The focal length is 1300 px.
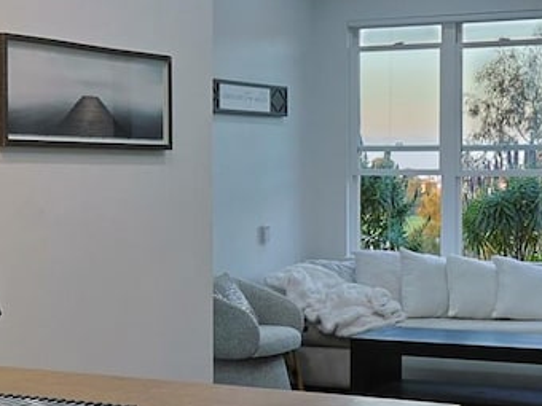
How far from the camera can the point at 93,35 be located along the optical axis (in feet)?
15.1

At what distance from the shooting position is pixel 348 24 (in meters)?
8.97

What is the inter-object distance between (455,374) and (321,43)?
2647 mm

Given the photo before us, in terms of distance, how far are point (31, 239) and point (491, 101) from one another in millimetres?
4952

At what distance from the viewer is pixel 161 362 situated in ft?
16.5

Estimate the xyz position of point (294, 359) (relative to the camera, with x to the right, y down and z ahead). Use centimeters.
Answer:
(14, 94, 779)

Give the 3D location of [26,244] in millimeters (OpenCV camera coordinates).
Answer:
(-808, 137, 4275)

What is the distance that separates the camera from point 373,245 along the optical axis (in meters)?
9.03

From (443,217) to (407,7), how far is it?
143 centimetres

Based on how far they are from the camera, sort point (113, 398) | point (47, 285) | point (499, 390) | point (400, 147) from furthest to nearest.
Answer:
point (400, 147)
point (499, 390)
point (47, 285)
point (113, 398)

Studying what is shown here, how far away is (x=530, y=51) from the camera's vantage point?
853 cm

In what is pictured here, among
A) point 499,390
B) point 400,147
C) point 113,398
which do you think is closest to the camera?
point 113,398

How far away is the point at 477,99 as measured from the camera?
8.69 meters

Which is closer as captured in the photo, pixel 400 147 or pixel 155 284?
pixel 155 284

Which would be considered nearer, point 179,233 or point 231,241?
point 179,233

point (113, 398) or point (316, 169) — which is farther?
point (316, 169)

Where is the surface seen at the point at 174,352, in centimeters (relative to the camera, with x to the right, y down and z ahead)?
(-38, 59, 511)

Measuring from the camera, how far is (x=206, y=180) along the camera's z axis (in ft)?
17.4

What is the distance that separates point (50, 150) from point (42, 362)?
718 millimetres

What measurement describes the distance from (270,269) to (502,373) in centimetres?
174

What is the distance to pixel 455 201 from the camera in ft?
28.7

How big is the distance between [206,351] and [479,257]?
12.2 ft

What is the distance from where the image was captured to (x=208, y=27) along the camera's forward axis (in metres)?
5.29
